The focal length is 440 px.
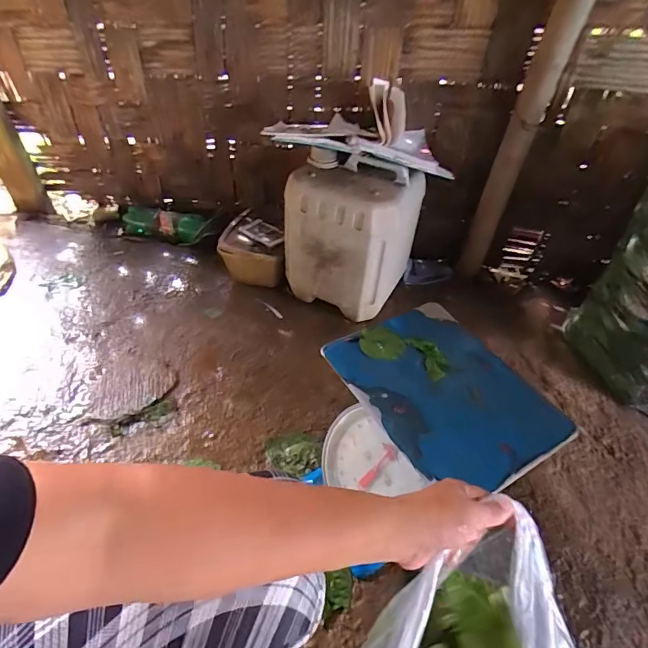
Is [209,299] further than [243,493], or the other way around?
[209,299]

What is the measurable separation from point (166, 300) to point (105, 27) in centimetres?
67.5

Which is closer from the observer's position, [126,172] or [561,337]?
[561,337]

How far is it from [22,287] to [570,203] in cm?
141.2

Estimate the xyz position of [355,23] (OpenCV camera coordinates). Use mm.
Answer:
(67, -635, 928)

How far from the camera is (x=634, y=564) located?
741 millimetres

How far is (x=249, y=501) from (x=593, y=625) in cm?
67.1

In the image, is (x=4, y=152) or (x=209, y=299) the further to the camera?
(x=4, y=152)

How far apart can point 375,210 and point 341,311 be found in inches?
11.00

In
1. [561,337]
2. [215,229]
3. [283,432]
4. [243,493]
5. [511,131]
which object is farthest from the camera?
[215,229]

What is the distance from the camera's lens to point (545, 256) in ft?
4.054

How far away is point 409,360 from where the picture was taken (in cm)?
66.4

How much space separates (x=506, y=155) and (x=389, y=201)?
1.104 ft

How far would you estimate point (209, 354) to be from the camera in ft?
3.261

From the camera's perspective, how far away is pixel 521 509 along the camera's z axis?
40.5 cm

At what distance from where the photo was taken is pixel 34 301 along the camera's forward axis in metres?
1.100

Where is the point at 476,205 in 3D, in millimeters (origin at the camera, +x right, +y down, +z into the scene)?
(397, -310, 1147)

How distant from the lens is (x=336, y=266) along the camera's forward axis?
993 mm

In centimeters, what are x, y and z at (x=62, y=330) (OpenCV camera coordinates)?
(-61.3, 1.5, 102.8)

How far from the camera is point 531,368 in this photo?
110.6 centimetres

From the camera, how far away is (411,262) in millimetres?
1254

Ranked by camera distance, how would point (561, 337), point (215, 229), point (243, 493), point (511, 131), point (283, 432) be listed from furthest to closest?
point (215, 229) → point (561, 337) → point (511, 131) → point (283, 432) → point (243, 493)

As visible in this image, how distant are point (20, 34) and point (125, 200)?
0.457 m
